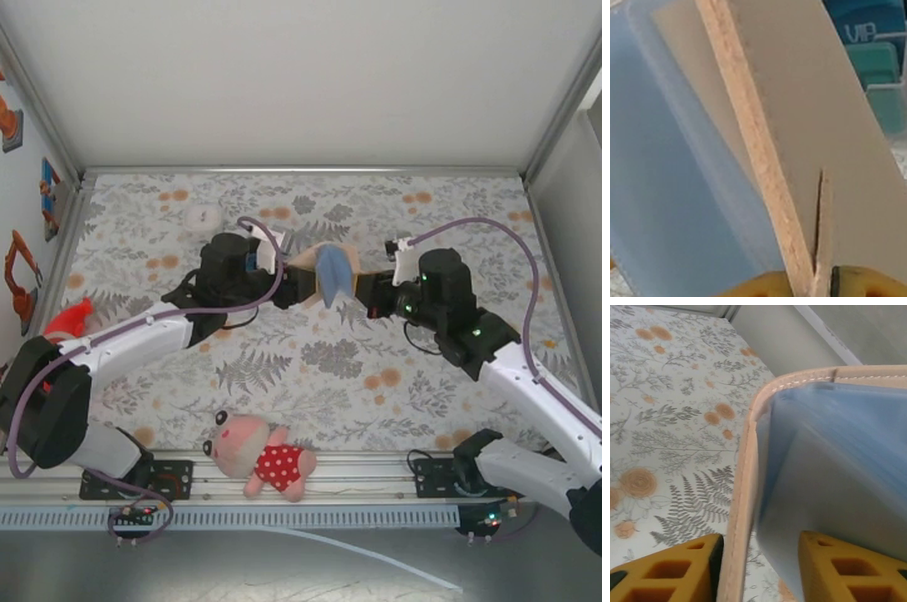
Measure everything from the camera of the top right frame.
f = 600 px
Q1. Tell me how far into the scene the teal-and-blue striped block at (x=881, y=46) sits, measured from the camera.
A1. 35.9 centimeters

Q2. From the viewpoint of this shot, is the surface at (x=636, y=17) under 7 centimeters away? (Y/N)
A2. N

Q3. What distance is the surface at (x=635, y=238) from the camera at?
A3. 12.0 centimeters

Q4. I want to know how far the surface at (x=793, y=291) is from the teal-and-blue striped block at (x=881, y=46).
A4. 29.5 centimeters

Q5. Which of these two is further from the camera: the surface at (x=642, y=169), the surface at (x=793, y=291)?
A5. the surface at (x=642, y=169)

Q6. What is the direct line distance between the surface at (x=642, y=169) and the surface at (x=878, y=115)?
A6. 27.5 centimeters

